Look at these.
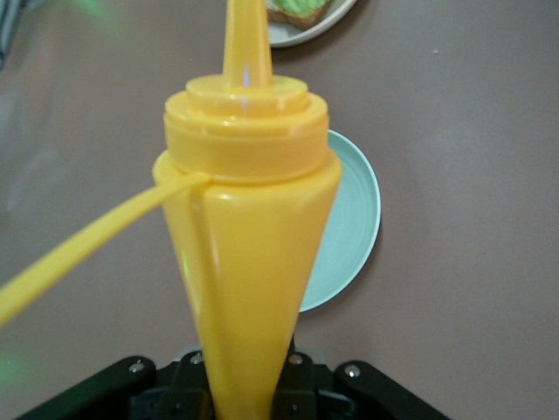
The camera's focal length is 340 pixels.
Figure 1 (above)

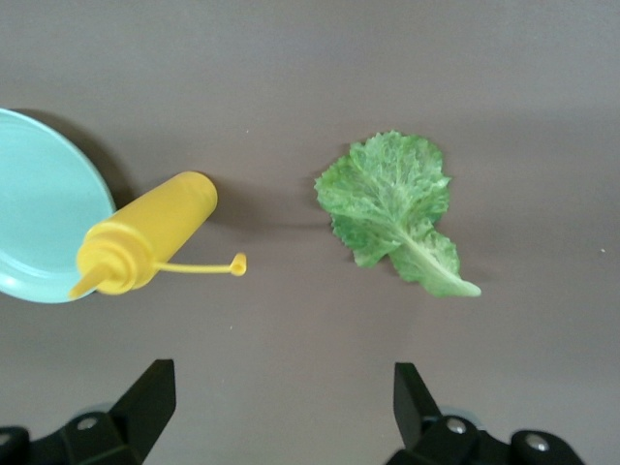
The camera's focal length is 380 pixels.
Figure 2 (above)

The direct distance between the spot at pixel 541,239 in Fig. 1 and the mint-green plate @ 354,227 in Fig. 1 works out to 149 millimetres.
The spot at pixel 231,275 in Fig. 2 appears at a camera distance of 394 millimetres.
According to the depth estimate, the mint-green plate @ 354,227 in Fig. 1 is 323 millimetres from the camera.
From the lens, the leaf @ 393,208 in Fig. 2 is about 328 millimetres away.
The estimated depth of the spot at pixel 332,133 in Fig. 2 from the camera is 327 millimetres.
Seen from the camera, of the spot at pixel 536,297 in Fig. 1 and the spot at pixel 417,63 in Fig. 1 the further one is the spot at pixel 417,63 in Fig. 1.
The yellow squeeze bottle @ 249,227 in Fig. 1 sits 78 millimetres from the camera.
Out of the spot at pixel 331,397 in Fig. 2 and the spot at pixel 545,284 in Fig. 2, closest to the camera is the spot at pixel 545,284 in Fig. 2.
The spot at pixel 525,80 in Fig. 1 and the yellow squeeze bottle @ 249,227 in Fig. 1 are 347 millimetres apart.
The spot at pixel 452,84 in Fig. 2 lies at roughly 303 millimetres from the camera.
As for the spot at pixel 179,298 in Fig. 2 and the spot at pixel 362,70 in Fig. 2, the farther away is the spot at pixel 179,298 in Fig. 2.
